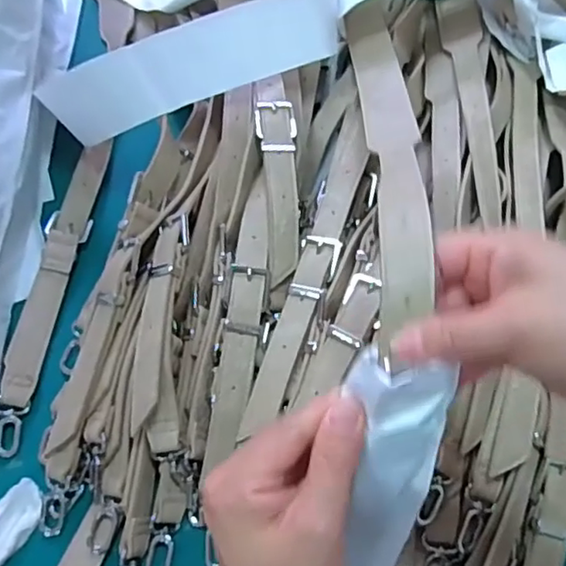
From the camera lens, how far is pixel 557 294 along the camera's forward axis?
0.750 feet

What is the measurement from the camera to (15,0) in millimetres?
565

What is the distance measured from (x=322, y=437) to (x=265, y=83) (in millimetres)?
365

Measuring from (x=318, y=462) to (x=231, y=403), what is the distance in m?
0.185

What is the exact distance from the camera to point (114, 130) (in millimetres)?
527

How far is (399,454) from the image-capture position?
26.2cm

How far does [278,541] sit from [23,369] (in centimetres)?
30.9

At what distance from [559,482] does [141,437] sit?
0.955 feet

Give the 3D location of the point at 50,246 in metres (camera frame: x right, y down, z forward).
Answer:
(-0.196, -0.031, 0.520)

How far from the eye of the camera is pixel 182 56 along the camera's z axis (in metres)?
0.502

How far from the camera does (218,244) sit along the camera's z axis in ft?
1.534

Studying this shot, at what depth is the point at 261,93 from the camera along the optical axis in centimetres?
52.2

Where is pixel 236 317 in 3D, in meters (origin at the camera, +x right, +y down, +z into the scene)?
(-0.033, 0.025, 0.439)

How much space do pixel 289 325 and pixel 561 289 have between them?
24.3 centimetres

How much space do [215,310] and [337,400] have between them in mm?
213

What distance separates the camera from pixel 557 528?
39.5 cm

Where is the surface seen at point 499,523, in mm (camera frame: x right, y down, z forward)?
(145, 160, 387)

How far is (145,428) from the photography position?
0.415 m
